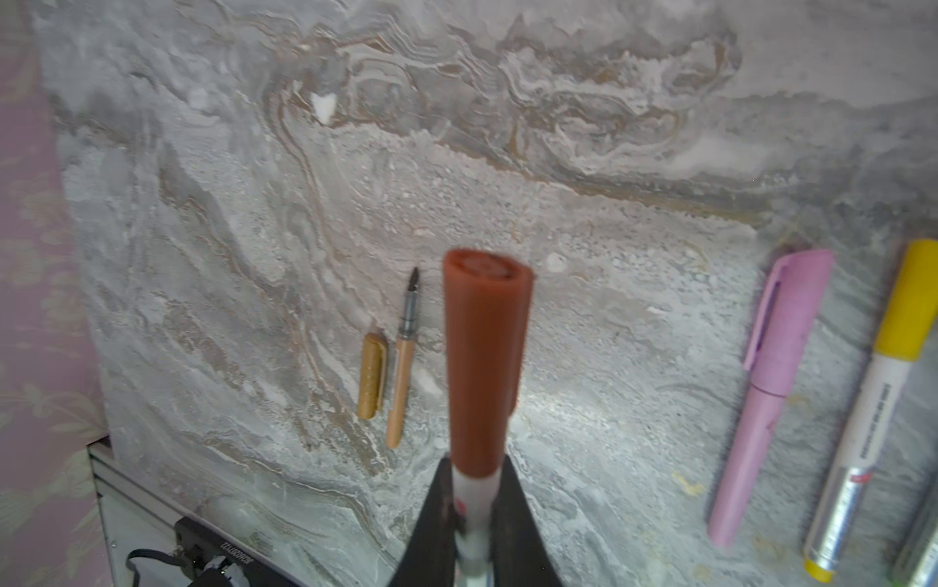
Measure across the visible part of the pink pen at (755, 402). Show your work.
Actual size ≈ 13.6 cm
Edges: (710, 537), (807, 251)
Size in the image = √((807 − 710)² + (537 − 251)²) = 302 px
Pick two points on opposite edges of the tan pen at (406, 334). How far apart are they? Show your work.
Actual size ≈ 12.2 cm
Edges: (392, 448), (415, 267)
Size in the image = √((415 − 392)² + (448 − 267)²) = 182 px
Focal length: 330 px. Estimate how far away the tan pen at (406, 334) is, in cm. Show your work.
Distance = focal length × actual size / size in the image = 330 × 12.2 / 182 = 22.1 cm
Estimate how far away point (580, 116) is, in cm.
16.0
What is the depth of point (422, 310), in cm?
21.3
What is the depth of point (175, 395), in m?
0.346
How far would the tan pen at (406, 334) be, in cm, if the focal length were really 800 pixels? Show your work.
Distance = focal length × actual size / size in the image = 800 × 12.2 / 182 = 53.6 cm
